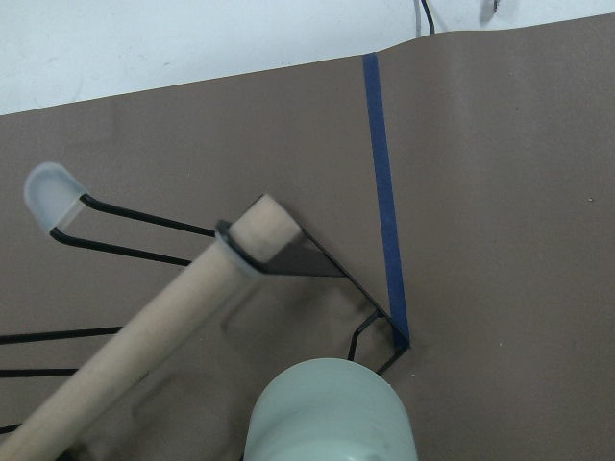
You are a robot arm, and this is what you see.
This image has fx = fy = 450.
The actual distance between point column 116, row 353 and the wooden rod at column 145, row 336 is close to 10mm.
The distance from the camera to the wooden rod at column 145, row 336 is 117mm.
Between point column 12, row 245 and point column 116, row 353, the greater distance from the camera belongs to point column 12, row 245.
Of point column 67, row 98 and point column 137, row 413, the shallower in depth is point column 137, row 413.
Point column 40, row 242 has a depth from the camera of 336mm.
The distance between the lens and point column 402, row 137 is 296mm.
